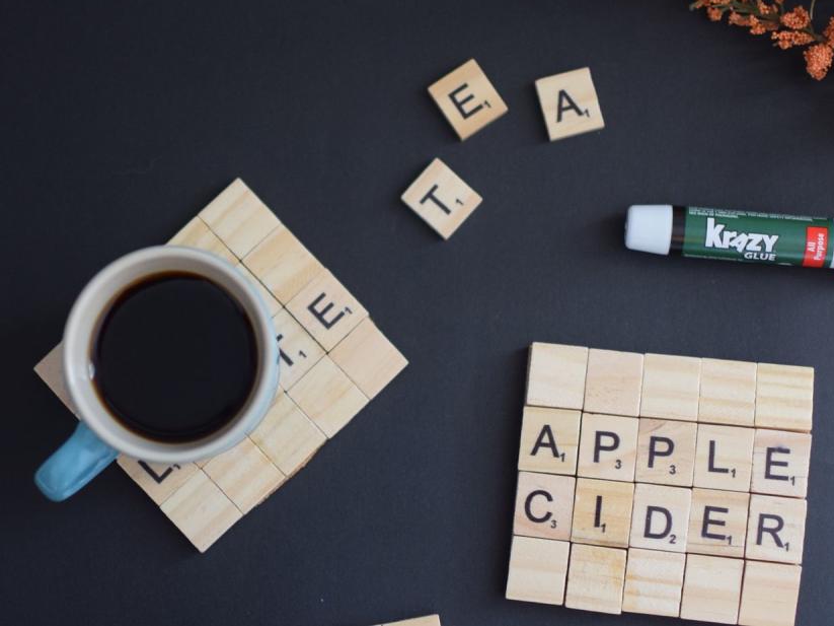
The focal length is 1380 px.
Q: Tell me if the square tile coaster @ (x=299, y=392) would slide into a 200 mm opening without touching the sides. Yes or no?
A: yes
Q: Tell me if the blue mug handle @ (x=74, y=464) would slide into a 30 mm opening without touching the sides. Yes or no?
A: yes
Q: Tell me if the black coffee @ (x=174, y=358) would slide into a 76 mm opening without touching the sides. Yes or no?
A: yes
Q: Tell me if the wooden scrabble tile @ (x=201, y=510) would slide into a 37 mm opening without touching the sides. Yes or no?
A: yes
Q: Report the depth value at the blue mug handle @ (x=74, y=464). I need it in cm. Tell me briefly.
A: Seen from the camera, the blue mug handle @ (x=74, y=464) lies at a depth of 39.6 cm.
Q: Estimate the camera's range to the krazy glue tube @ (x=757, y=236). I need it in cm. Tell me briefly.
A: The estimated depth of the krazy glue tube @ (x=757, y=236) from the camera is 44.2 cm.
